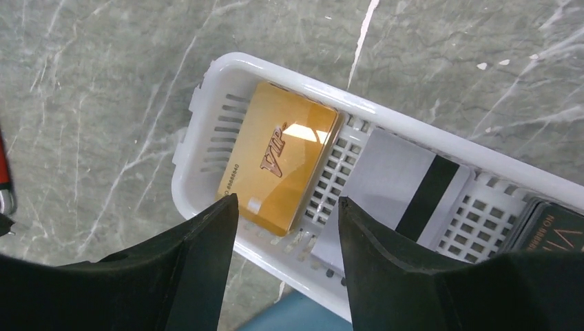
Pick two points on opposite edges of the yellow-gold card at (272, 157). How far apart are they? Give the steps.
True size ≈ 5.8 cm
Opposite edges: (236, 142), (317, 177)
Size in the image = √((317 - 236)² + (177 - 142)²) = 88 px
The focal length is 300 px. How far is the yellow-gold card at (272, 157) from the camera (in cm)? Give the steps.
Depth = focal length × true size / size in the image = 300 × 5.8 / 88 = 19.8 cm
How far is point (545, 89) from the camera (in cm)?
15.7
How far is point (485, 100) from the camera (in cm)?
16.6
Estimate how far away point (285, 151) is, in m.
0.188
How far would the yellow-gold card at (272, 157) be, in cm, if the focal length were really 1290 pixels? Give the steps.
Depth = focal length × true size / size in the image = 1290 × 5.8 / 88 = 85.0 cm
